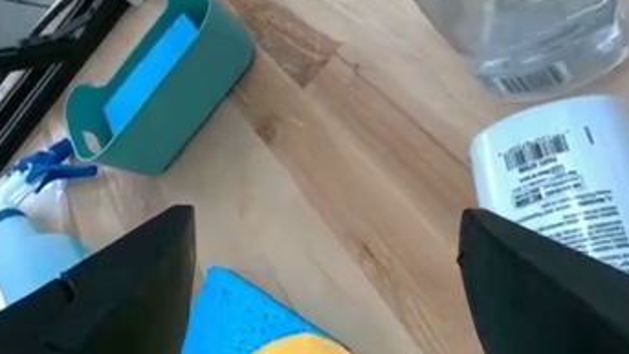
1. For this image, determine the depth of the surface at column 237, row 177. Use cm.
~40.7 cm.
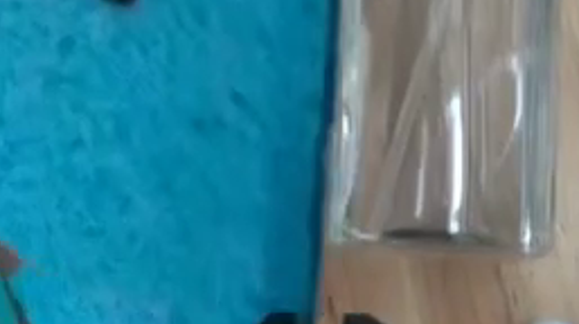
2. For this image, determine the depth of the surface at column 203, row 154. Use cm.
~11.6 cm.
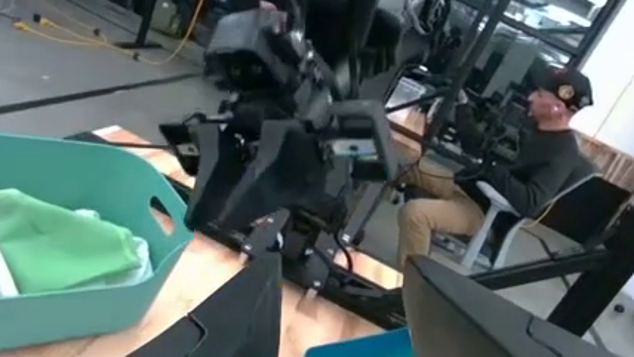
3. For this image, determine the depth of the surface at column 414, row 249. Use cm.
~209.5 cm.
